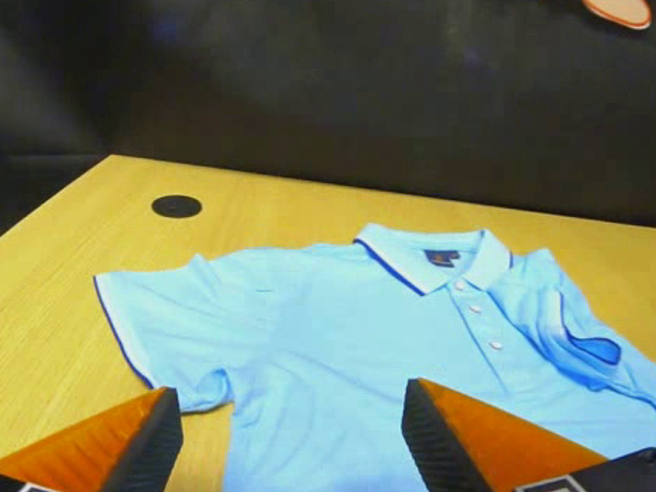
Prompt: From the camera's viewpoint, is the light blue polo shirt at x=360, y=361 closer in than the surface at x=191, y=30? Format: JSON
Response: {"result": true}

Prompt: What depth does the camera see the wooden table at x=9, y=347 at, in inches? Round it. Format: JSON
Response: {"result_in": 9}

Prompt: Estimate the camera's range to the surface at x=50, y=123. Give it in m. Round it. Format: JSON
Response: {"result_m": 0.46}

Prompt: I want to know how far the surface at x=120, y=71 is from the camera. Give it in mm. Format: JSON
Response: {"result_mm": 461}

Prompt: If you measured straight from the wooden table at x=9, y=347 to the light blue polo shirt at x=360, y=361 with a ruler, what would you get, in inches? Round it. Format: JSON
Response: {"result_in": 9}

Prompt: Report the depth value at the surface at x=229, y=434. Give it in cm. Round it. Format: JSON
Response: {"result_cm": 22}

